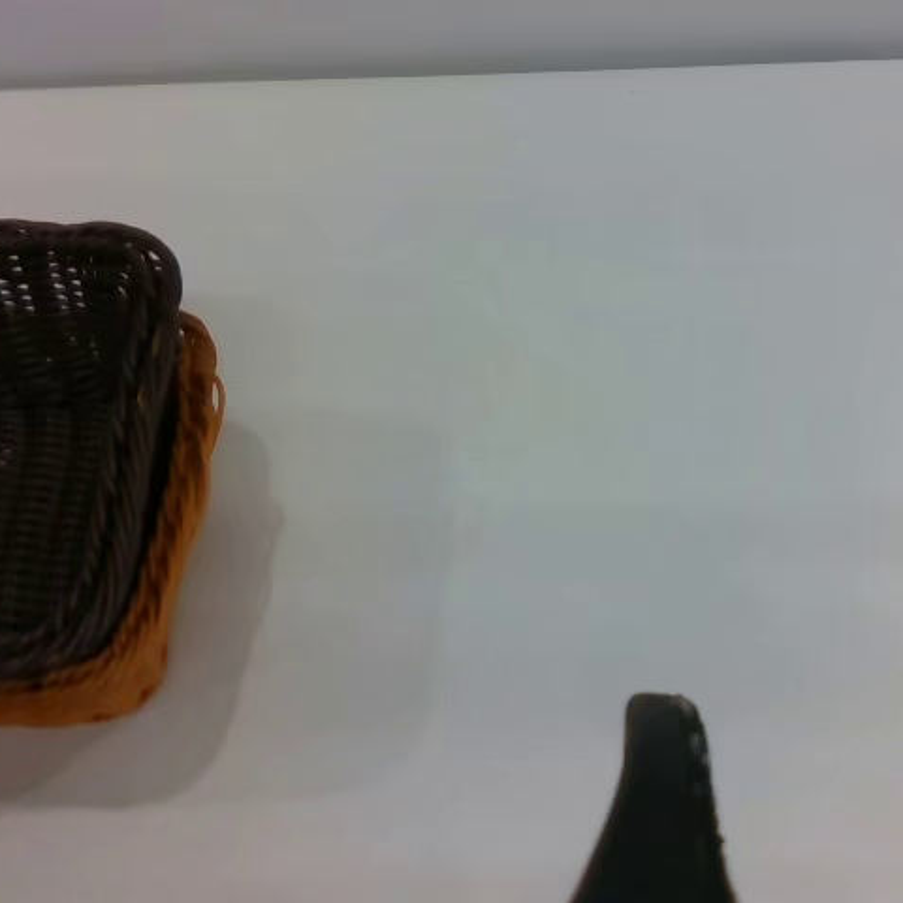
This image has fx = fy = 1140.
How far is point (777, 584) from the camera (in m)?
0.53
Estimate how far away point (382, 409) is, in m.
0.59
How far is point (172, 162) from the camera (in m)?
0.70
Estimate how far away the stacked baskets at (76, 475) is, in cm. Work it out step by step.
Physical size ~ 22.7 cm
Opposite edges: (76, 224), (76, 723)
Apparent size = 723 - 224 = 499 px
Depth = focal length * physical size / apparent size = 1140 * 22.7 / 499 = 51.9 cm
